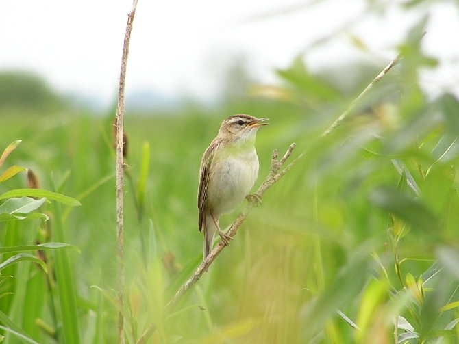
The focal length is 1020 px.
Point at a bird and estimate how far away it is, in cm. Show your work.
Position in the image: (227, 174)
Edge pixels: (204, 258), (245, 115)
Size in pixels = sqrt((245 - 204)^2 + (258 - 115)^2) = 149 px
Physical size ≈ 11.0 cm
Depth = focal length * physical size / size in pixels = 1020 * 11.0 / 149 = 75.3 cm
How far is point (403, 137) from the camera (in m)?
0.36
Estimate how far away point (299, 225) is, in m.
0.37
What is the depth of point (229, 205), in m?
0.76
